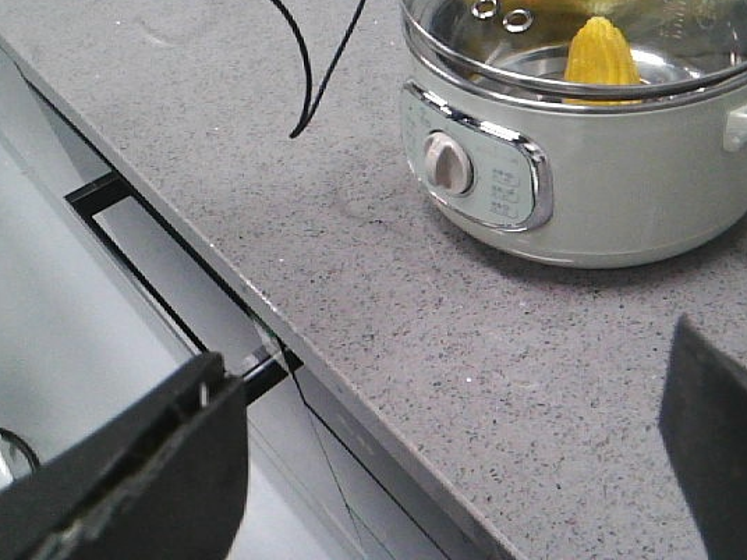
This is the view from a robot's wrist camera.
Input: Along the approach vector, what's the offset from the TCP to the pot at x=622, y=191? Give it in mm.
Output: 251
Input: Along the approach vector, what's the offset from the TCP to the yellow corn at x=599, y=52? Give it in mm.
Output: 370
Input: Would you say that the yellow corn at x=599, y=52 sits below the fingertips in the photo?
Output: no
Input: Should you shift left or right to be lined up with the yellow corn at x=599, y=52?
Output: right
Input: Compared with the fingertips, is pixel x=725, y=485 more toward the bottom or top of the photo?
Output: bottom
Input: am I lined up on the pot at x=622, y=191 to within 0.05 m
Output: no
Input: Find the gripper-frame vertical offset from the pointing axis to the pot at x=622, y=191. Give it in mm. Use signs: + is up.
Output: -49
